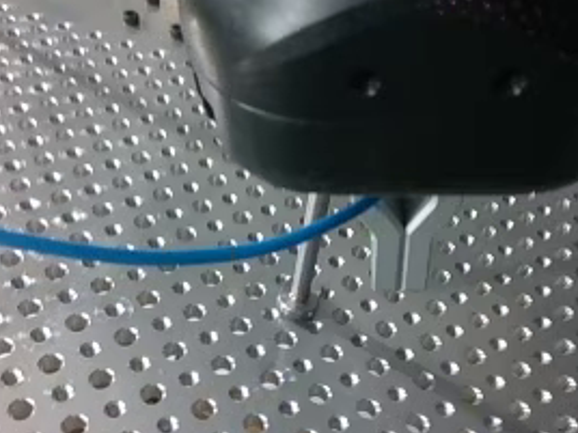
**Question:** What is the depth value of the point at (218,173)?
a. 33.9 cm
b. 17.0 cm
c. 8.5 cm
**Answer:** a

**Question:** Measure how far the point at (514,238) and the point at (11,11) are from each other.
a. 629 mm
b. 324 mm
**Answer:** b

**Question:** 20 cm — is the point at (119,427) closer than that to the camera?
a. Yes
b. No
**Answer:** b

